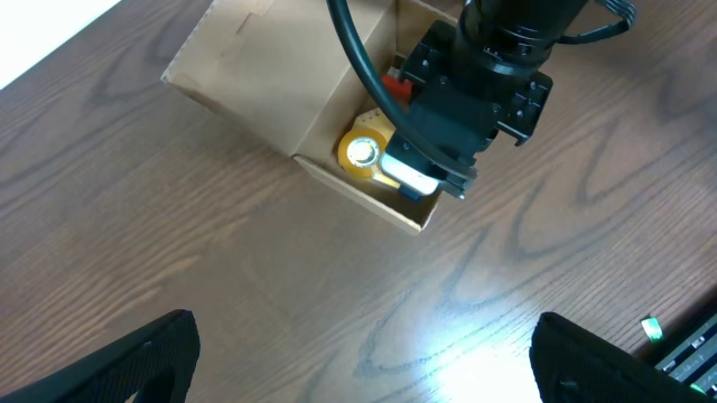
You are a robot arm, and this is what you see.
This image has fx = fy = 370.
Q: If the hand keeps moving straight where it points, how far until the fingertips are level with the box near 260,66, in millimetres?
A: 309 mm
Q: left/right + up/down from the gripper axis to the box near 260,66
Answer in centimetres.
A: 10.0 cm to the left, then 3.5 cm up
